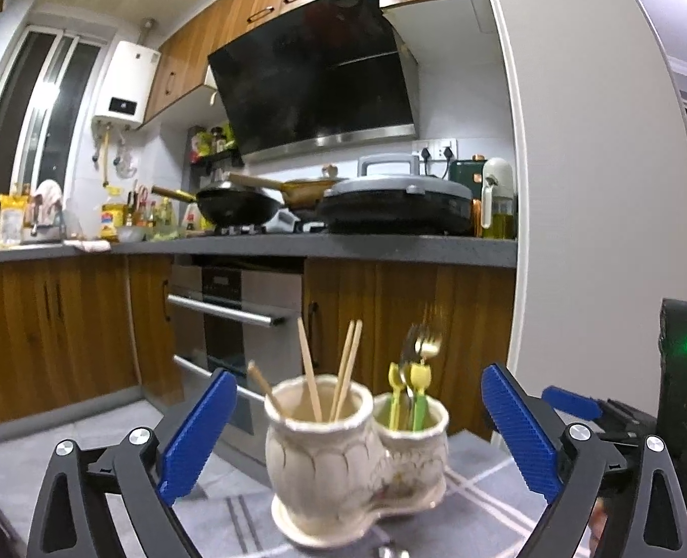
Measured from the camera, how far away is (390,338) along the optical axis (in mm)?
582

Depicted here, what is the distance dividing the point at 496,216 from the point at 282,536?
1.808 ft

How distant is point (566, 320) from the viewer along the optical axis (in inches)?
12.72

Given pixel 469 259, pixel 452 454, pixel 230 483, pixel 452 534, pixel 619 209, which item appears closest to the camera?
pixel 452 534

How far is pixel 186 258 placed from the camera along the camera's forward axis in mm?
947

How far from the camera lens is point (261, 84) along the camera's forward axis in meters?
1.12

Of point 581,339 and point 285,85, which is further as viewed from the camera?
point 285,85

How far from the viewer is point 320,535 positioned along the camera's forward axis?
0.677 ft

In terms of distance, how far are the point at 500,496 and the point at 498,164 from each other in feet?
1.70

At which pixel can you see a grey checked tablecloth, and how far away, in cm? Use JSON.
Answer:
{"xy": [467, 520], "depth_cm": 23.2}

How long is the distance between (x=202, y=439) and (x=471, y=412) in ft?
1.80

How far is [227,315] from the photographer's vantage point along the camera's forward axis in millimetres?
750

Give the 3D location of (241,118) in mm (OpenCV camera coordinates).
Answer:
(-491, -760, 1284)

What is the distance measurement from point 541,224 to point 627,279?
14.1cm

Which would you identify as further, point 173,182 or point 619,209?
point 173,182

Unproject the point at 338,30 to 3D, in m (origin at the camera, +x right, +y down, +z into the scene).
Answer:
(-0.034, -0.898, 0.865)

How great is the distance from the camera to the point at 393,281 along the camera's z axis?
0.57m

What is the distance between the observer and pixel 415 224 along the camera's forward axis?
536mm

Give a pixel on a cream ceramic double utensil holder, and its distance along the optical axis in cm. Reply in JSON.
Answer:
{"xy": [355, 460], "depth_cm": 20.1}
